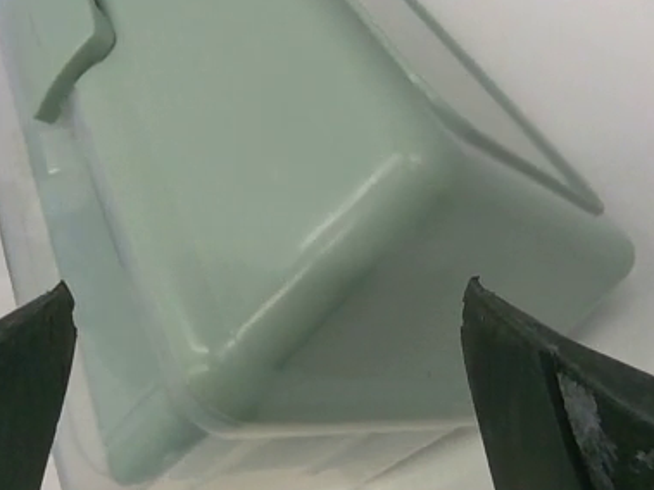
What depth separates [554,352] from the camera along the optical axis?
104 mm

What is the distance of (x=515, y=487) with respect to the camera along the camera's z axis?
0.117 meters

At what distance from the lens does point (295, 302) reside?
0.187 metres

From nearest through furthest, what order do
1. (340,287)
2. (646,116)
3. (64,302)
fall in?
(64,302) → (340,287) → (646,116)

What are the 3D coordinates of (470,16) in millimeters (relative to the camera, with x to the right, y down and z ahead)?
(98, -158, 465)

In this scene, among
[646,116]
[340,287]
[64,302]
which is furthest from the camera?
[646,116]

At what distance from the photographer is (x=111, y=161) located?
0.787ft

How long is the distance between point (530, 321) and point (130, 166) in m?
0.157

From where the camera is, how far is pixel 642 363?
0.349m

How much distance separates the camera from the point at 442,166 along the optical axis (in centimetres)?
18.1

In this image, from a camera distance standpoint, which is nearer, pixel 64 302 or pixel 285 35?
pixel 64 302

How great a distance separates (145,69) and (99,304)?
8.7 centimetres

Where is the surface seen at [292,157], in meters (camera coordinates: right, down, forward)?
(-0.010, -0.025, 0.196)

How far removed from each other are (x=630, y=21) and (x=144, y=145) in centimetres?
32.0

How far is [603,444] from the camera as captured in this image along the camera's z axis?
8.4 cm

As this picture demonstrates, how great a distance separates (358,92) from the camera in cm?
19.1

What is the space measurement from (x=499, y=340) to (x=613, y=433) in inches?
1.69

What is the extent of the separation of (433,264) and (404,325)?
25mm

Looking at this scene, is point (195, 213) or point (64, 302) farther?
point (195, 213)

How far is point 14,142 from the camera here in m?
0.317

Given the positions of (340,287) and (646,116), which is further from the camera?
(646,116)

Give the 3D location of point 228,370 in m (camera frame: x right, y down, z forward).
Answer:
(-0.028, 0.035, 0.190)

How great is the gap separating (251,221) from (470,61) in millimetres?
293
